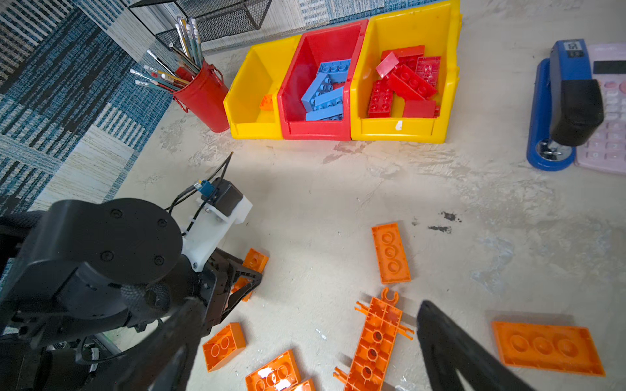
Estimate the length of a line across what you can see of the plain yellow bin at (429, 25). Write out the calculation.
True size ≈ 12.2 cm
Edge pixels: (356, 67), (458, 72)
Size in the image = √((458 − 356)² + (72 − 67)²) = 102 px
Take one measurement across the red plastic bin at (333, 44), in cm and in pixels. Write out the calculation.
True size ≈ 18.4 cm
Edge pixels: (311, 139), (327, 28)
Size in the image = √((327 − 311)² + (139 − 28)²) = 112 px
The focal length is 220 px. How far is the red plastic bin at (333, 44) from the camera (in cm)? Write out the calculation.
Depth = focal length × true size / size in the image = 220 × 18.4 / 112 = 36.1 cm
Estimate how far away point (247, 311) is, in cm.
31.1
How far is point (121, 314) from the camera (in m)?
0.156
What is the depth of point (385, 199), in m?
0.300
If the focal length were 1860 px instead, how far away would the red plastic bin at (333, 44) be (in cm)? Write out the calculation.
Depth = focal length × true size / size in the image = 1860 × 18.4 / 112 = 305.6 cm
